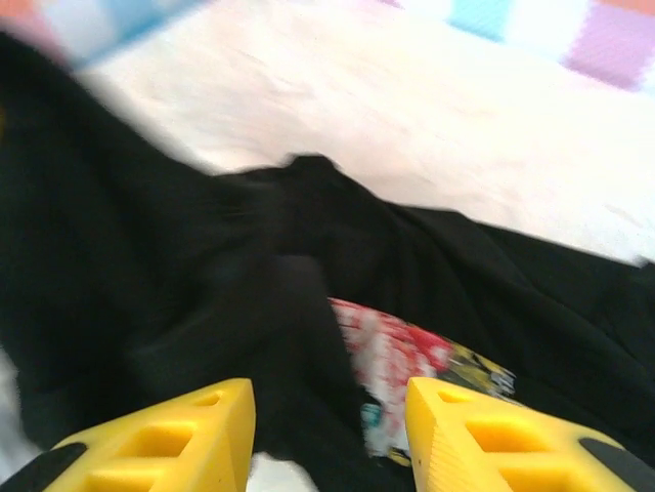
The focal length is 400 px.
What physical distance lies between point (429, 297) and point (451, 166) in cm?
17.1

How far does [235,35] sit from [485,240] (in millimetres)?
500

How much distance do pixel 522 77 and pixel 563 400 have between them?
404 mm

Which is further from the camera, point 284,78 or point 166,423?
point 284,78

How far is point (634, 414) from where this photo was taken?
0.281 metres

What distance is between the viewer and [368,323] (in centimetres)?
30.4

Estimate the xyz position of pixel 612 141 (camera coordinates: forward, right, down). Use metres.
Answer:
(0.442, 0.322, -0.117)

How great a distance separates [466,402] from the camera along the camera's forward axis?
76mm

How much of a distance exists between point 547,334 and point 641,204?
197 mm

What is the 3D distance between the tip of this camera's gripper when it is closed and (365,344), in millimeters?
209

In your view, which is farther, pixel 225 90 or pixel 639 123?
pixel 225 90

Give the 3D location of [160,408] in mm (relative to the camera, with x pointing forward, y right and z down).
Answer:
(75, -31, 30)

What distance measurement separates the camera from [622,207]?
39.7 cm

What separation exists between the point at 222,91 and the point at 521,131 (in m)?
0.385

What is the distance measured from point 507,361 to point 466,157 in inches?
9.14

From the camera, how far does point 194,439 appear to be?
0.065 metres

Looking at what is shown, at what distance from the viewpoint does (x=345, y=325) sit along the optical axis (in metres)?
0.304

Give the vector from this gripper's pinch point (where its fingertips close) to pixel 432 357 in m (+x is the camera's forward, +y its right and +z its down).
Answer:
(0.211, 0.082, 0.048)

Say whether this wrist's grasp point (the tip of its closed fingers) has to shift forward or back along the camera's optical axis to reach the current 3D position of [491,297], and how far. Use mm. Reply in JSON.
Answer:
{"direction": "forward", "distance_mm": 247}

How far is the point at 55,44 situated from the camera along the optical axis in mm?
610

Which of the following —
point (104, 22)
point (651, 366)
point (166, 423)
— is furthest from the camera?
point (104, 22)

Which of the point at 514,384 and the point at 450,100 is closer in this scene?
the point at 514,384

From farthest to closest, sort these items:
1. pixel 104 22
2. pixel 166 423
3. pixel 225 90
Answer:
pixel 104 22 > pixel 225 90 > pixel 166 423

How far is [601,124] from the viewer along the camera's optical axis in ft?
1.501

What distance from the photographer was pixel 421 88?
20.36 inches

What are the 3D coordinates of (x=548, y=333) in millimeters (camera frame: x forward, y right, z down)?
(315, 178, 68)

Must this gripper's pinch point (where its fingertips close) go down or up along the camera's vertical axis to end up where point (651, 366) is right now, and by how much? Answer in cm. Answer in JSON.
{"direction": "down", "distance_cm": 5.4}
